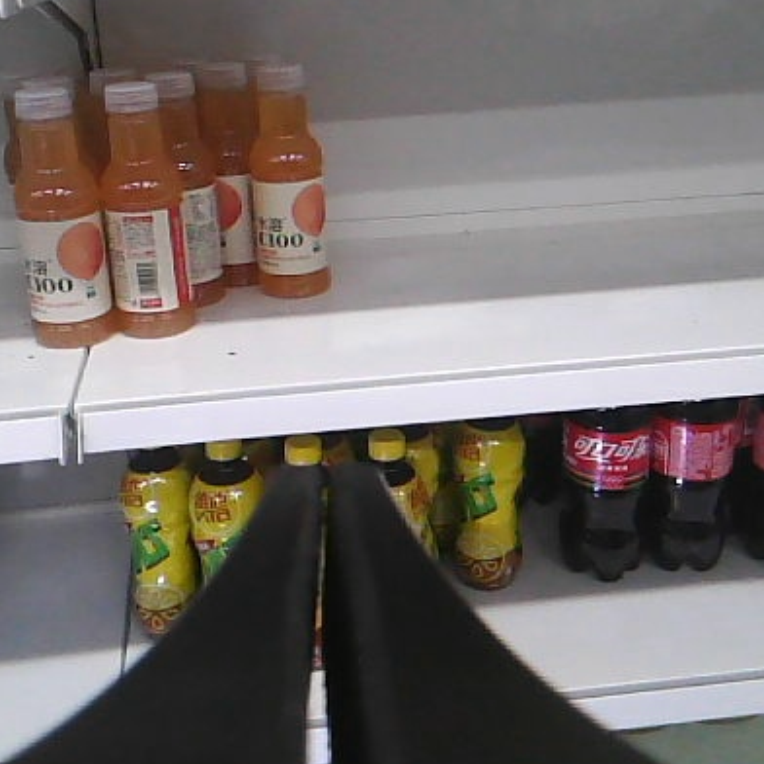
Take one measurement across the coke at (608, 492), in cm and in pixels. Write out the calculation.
Physical span ≈ 6.7 cm
Edge pixels: (565, 491), (639, 494)
Span in pixels = √((639 - 565)² + (494 - 491)²) = 74 px
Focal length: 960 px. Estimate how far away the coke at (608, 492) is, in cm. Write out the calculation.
Distance from the camera = focal length × physical span / span in pixels = 960 × 6.7 / 74 = 86.9 cm
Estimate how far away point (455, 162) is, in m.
0.998
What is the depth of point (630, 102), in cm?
99.4
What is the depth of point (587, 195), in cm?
102.3
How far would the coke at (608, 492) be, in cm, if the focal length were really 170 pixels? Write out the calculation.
Distance from the camera = focal length × physical span / span in pixels = 170 × 6.7 / 74 = 15.4 cm
